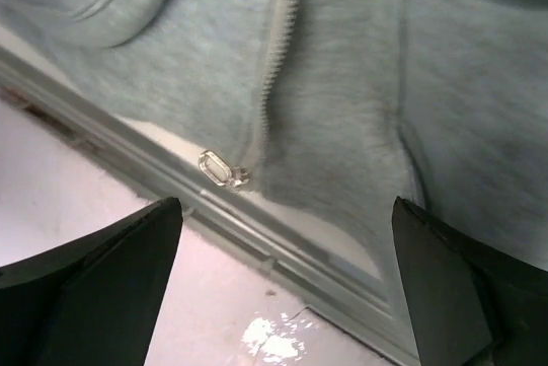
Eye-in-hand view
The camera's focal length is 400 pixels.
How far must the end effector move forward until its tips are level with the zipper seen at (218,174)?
Around 5.5 cm to go.
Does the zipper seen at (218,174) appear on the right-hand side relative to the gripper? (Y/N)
N
